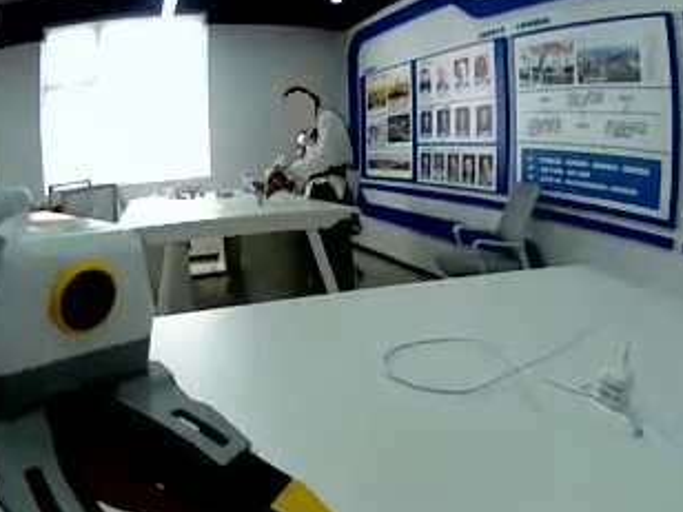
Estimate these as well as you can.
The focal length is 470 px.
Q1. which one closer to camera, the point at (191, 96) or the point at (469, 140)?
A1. The point at (469, 140)

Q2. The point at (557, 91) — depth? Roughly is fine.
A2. 2.4 m

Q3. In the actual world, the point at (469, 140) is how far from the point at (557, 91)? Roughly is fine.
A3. 0.9 m

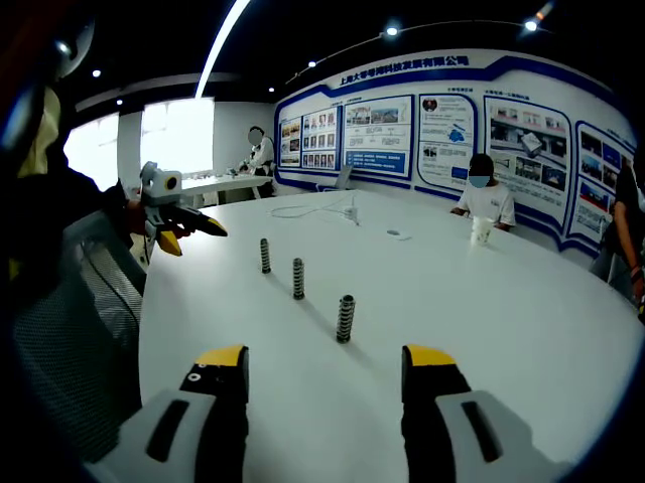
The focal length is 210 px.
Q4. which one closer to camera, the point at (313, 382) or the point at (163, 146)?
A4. The point at (313, 382)

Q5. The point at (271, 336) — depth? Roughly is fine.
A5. 0.2 m

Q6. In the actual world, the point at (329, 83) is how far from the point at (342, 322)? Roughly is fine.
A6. 3.8 m

